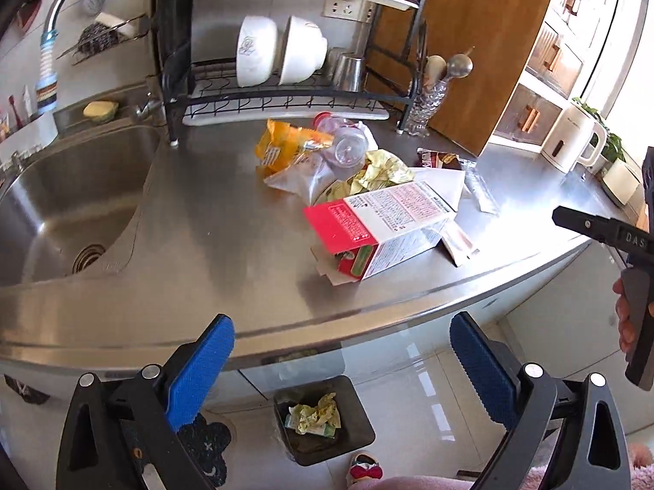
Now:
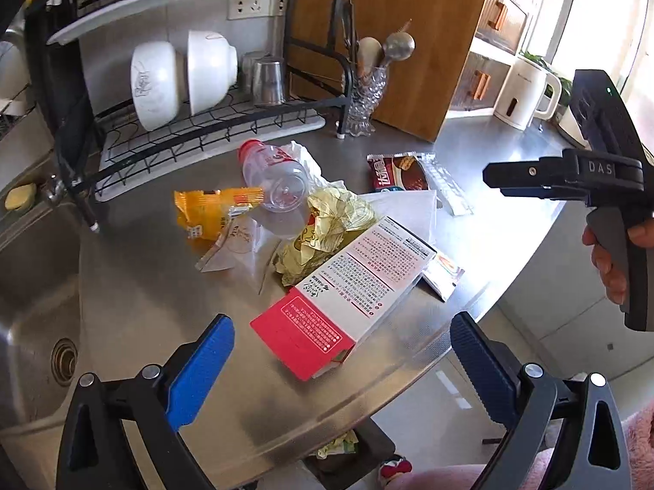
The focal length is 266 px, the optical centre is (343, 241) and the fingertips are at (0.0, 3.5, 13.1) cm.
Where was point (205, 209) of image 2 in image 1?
[288, 136]
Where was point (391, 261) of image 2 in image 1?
[419, 205]
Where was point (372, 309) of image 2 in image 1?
[396, 227]
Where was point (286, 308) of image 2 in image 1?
[333, 208]
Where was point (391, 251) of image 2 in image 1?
[420, 200]
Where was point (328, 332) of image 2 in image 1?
[360, 230]
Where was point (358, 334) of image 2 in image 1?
[381, 238]
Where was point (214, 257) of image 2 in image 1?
[281, 175]
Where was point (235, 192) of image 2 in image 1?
[312, 133]
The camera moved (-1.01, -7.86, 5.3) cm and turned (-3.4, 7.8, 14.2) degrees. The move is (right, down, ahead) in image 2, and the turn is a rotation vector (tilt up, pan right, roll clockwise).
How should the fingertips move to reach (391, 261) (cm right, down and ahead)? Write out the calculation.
Match in image 1: (419, 205)
Lens distortion: small
With the camera's turn undone = (419, 205) rotated by (3.4, -7.8, -14.2) degrees = (369, 177)
Parallax in y = 177 - 261 = -84 px
Pixels from centre = 177 - 241 = -64 px
Depth = (focal length * move down - pixels from centre * move ahead) / parallax = (266 * (-7.86) - (-64) * 5.3) / (-84) = (-2090.76 - (-339.2)) / (-84) = -1751.56 / (-84) = 20.9 cm
Right of the camera = (x - centre x) * depth / focal length = (391 - 343) * 20.9 / 266 = 3.8 cm
Down from the camera = (y - centre y) * depth / focal length = (261 - 241) * 20.9 / 266 = 1.6 cm
Offset = (right, down, depth) - fingertips = (3.8, 1.6, 20.9) - (0.0, 3.5, 13.1) = (3.8, -1.9, 7.8) cm
Between the fingers? no
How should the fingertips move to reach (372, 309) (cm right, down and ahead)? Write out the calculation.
Match in image 1: (396, 227)
Lens distortion: small
With the camera's turn undone = (396, 227) rotated by (3.4, -7.8, -14.2) degrees = (353, 204)
Parallax in y = 204 - 309 = -105 px
Pixels from centre = 204 - 241 = -37 px
Depth = (focal length * move down - pixels from centre * move ahead) / parallax = (266 * (-7.86) - (-37) * 5.3) / (-105) = (-2090.76 - (-196.1)) / (-105) = -1894.66 / (-105) = 18.0 cm
Right of the camera = (x - centre x) * depth / focal length = (372 - 343) * 18.0 / 266 = 2.0 cm
Down from the camera = (y - centre y) * depth / focal length = (309 - 241) * 18.0 / 266 = 4.6 cm
Offset = (right, down, depth) - fingertips = (2.0, 4.6, 18.0) - (0.0, 3.5, 13.1) = (2.0, 1.1, 4.9) cm
Between the fingers? no
